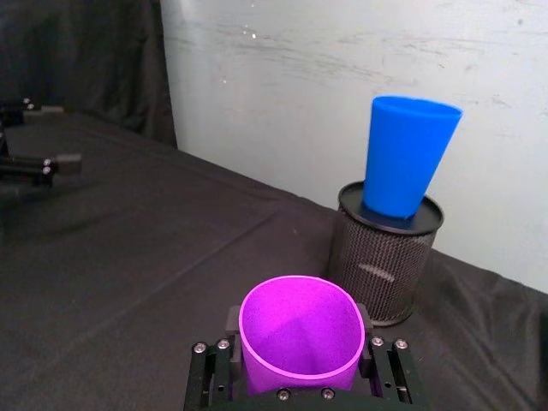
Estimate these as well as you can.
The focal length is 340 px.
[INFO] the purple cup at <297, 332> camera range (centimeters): 16.4
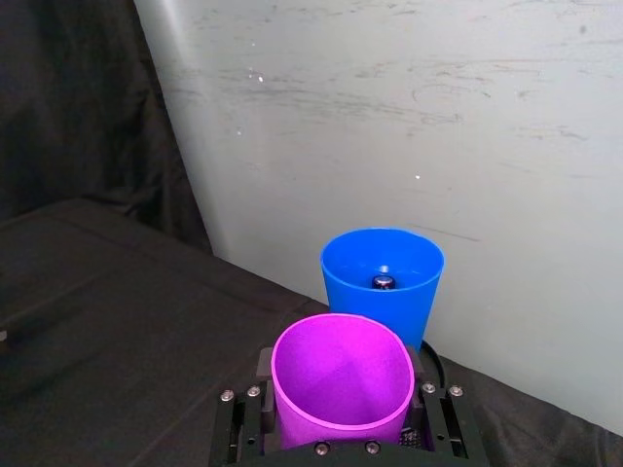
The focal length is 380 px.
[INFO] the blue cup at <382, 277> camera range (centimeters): 22.9
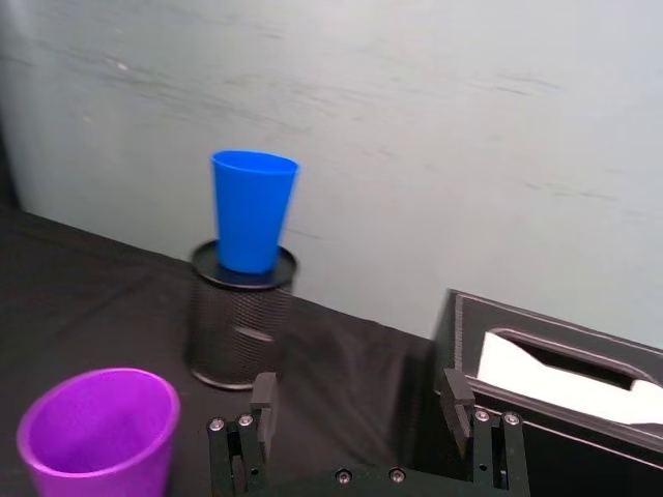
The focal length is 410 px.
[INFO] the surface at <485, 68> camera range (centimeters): 60.0
